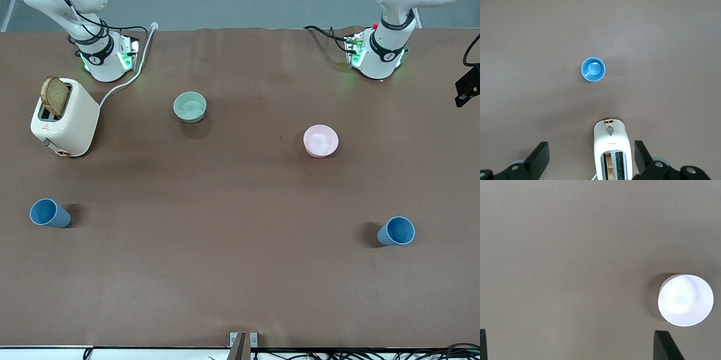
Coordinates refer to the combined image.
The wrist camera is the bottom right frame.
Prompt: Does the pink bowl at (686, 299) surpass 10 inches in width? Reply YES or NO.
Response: NO

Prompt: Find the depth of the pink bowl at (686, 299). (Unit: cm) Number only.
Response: 63.6

